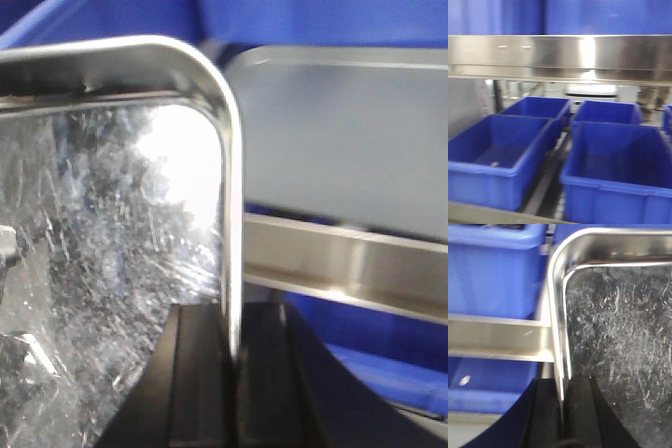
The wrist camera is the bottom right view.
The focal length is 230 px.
Which one is less deep in the scene, the spot at pixel x=594, y=367 or the spot at pixel x=470, y=246?
the spot at pixel x=594, y=367
Is the spot at pixel x=500, y=267 nearer the camera than the spot at pixel x=653, y=359 is? Reply YES or NO.
NO
How much is the distance from the spot at pixel x=470, y=246 to the spot at pixel x=489, y=301? (in cm) A rough figure will do. Spell it out.
ten centimetres
